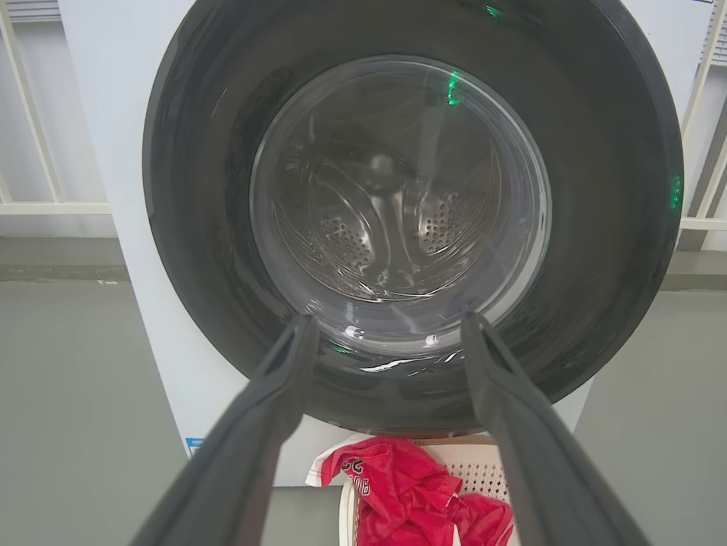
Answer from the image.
Camera-to-pixel <647, 517> range?
[A] 0.527 meters
[B] 2.427 meters
[C] 1.131 meters
[D] 0.246 meters

[A]

Which is at a greater distance from the camera, pixel <702, 472> or pixel <219, 48>?
[A] pixel <702, 472>
[B] pixel <219, 48>

[A]

Not the pixel distance, the real one: how far is pixel <664, 459> from pixel <702, 472>?
[A] 0.034 meters
[B] 0.061 meters

[B]

Estimate the camera's range to pixel <621, 447>.
[A] 1.417 meters
[B] 0.650 meters

[B]

Which is nearest the camera out of pixel <664, 459> and pixel <314, 89>?
[A] pixel <314, 89>
[B] pixel <664, 459>

[A]

How far does the camera sit from pixel <473, 56>?
[A] 0.677 meters
[B] 0.455 meters
[C] 0.306 meters
[D] 0.206 meters

[C]

